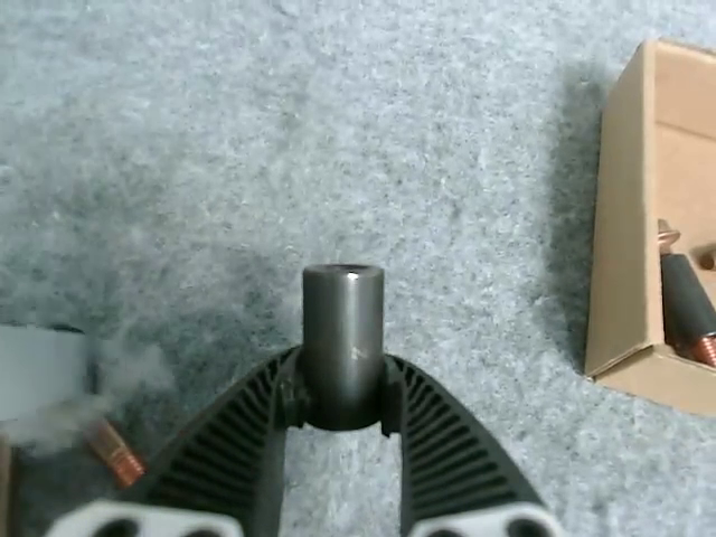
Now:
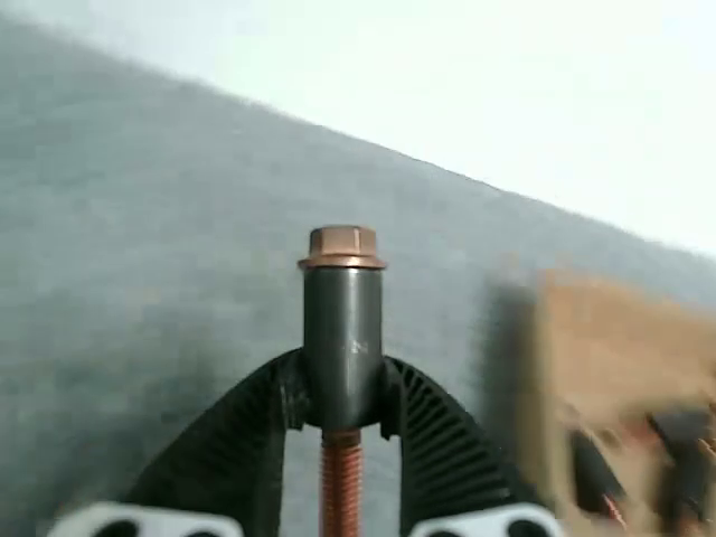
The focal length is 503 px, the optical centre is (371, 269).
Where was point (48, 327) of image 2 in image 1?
[35, 155]
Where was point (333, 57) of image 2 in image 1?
out of view
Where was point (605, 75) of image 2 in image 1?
out of view
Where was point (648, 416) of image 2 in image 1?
out of view
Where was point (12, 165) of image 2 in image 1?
out of view
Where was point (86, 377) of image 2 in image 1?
[86, 209]
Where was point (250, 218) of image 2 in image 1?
[250, 0]
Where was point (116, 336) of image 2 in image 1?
[112, 160]
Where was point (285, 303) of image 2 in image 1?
[303, 107]
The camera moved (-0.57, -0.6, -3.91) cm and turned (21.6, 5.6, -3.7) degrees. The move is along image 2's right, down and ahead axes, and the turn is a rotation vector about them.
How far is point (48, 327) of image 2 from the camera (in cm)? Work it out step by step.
In image 1: (35, 155)
Lens distortion: small
With the camera's turn undone = (35, 155) rotated by (-21.6, -5.6, 3.7) degrees = (-30, 322)
Parallax in x = -30 - 48 = -78 px
Pixels from centre = -30 - 371 = -401 px
Depth = (focal length * move right - pixels from centre * move ahead) / parallax = (503 * (-0.57) - (-401) * (-3.91)) / (-78) = (-286.71 - 1567.91) / (-78) = -1854.62 / (-78) = 23.8 cm
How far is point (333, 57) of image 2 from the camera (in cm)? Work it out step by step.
In image 1: out of view, so can't triangulate
Depth ~ 42.2 cm
